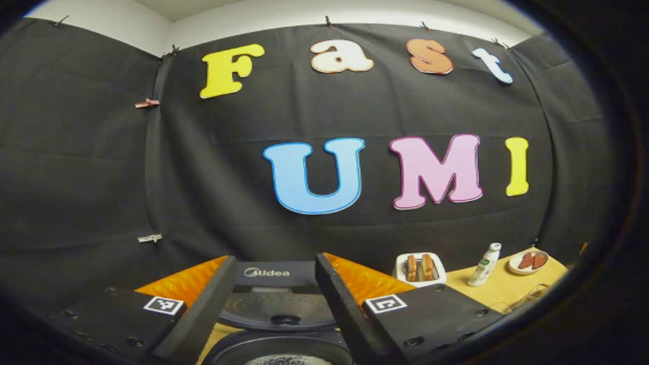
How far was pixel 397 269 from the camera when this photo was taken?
0.573m

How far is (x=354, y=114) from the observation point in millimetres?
737

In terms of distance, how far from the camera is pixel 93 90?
0.423 m

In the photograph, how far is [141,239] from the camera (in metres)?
0.657

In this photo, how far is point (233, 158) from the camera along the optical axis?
773mm

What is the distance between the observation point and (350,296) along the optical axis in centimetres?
9.6

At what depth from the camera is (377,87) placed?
71.9 cm

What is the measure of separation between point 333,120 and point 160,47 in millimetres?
1271

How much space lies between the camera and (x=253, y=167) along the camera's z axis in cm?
76.9

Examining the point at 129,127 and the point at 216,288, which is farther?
the point at 129,127

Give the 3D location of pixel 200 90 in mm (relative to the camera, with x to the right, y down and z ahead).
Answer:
(-507, -447, 761)

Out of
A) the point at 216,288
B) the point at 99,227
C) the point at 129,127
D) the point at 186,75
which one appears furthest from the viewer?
the point at 186,75

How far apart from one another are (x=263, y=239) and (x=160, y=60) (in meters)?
1.161

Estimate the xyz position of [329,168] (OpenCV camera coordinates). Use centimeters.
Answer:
(1.9, -5.3, 75.8)

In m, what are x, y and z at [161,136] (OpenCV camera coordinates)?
(-0.689, -0.221, 0.750)

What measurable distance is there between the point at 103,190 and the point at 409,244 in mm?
1159

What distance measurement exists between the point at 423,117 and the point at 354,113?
25.7 centimetres

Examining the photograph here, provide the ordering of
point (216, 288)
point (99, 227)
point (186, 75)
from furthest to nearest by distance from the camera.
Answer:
point (186, 75)
point (99, 227)
point (216, 288)

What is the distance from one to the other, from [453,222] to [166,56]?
1588 millimetres

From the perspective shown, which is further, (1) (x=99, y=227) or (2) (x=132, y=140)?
(2) (x=132, y=140)

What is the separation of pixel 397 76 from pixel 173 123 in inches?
36.22

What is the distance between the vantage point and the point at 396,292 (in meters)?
0.097
